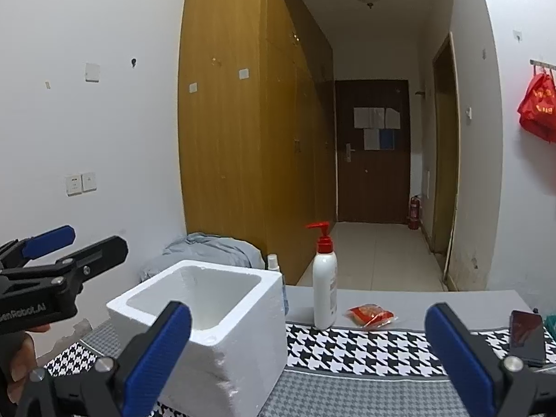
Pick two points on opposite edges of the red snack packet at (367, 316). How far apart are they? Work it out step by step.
Actual size: about 8.4 cm
Opposite edges: (350, 319), (393, 312)
Size in pixels = sqrt((393 - 350)^2 + (319 - 312)^2) = 44 px
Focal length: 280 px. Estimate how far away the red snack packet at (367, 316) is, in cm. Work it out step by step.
Depth = focal length * actual size / size in pixels = 280 * 8.4 / 44 = 53.5 cm
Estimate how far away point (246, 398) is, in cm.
28.1
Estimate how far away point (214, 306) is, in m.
0.42
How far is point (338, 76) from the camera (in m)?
3.66
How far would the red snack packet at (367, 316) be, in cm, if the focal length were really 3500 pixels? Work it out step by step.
Depth = focal length * actual size / size in pixels = 3500 * 8.4 / 44 = 668.2 cm
